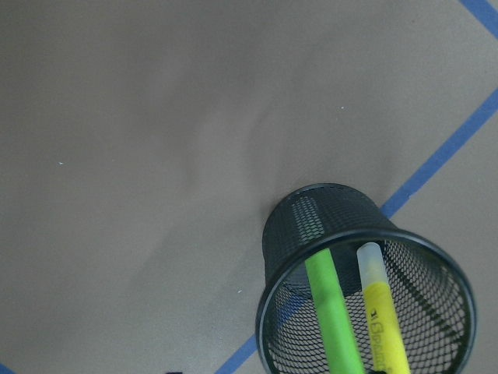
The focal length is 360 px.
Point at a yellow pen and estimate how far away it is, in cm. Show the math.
Location: (384, 333)
Endpoints: (367, 313), (394, 306)
Span in the image = sqrt((394 - 367)^2 + (313 - 306)^2) = 28 px
Actual span: about 1.3 cm
Distance = focal length * actual span / span in the image = 360 * 1.3 / 28 = 16.7 cm
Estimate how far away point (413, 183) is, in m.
0.230
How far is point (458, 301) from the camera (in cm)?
15.1
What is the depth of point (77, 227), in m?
0.245
